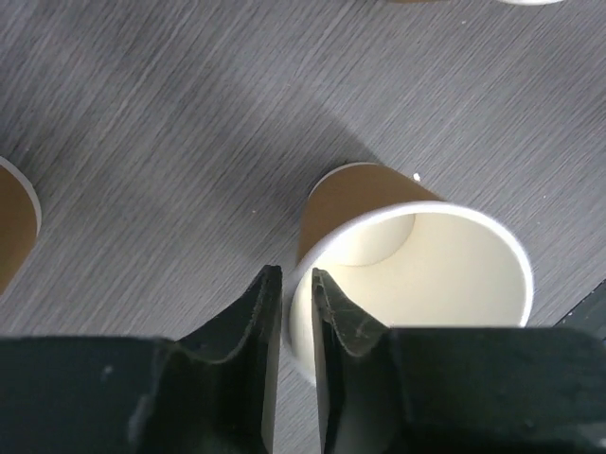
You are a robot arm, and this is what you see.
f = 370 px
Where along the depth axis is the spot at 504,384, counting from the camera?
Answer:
31 mm from the camera.
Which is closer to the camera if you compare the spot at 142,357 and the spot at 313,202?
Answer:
The spot at 142,357, it seems.
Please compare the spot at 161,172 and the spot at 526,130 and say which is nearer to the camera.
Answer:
The spot at 161,172 is nearer.
